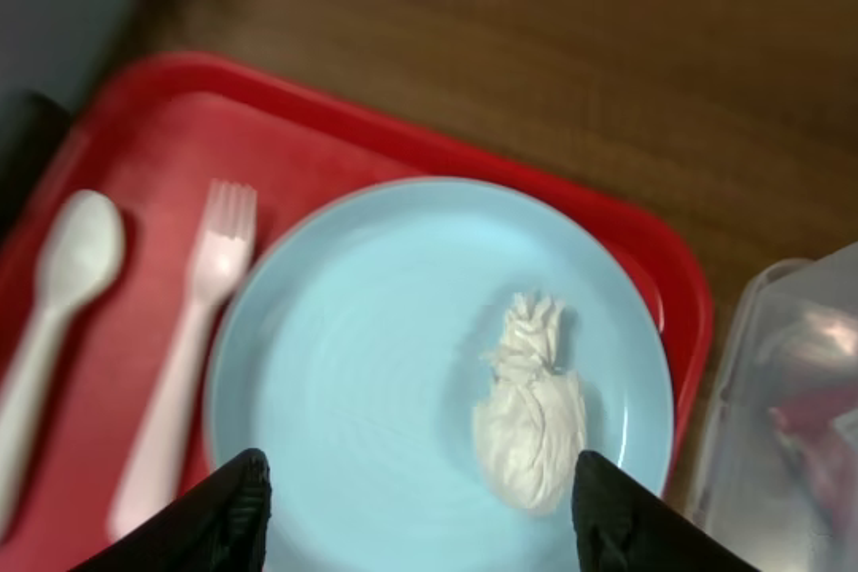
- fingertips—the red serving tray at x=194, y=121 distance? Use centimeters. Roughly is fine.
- Approximately 23 centimeters.
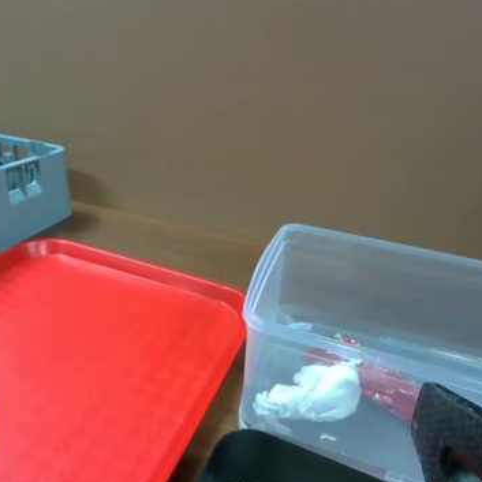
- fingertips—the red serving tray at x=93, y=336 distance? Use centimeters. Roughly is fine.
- Approximately 33 centimeters.
